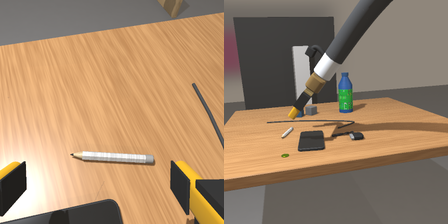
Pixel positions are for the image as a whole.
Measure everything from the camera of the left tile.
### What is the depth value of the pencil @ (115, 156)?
24.7 cm

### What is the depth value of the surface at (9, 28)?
132.0 cm

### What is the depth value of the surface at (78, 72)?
32.6 cm

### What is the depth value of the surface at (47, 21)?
139.5 cm

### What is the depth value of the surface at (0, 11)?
140.0 cm

